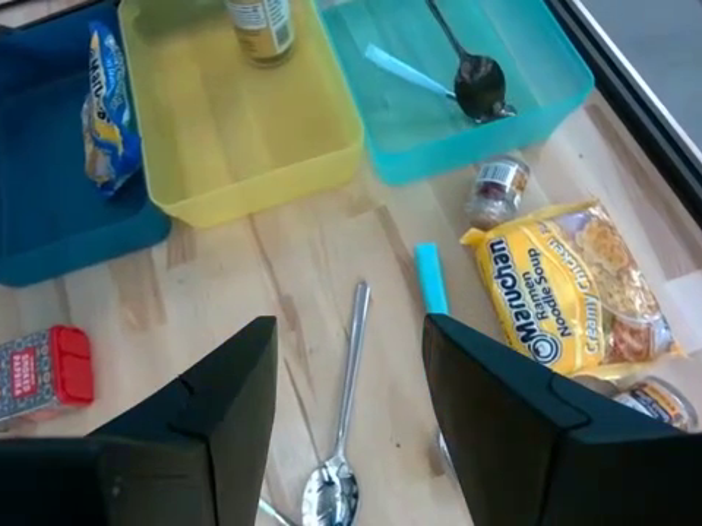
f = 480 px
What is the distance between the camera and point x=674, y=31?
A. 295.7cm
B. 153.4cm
B.
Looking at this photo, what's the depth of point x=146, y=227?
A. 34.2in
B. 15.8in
B.
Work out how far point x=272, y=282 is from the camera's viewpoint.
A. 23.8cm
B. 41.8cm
B.
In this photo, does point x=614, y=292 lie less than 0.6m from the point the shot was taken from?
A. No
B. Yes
B.
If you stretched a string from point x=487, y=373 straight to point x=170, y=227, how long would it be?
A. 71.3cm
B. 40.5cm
B.
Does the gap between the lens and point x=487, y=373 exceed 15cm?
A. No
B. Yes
A.
